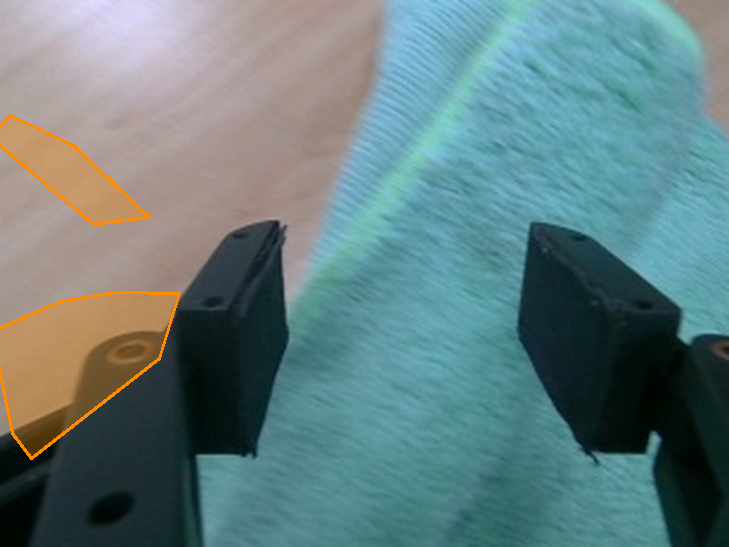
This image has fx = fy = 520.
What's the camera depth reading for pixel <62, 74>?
7 inches
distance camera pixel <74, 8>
7 inches
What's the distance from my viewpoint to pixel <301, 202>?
6 inches
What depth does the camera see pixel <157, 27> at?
7 inches
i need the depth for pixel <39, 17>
7 inches
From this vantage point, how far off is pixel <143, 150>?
6 inches
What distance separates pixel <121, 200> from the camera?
6 inches
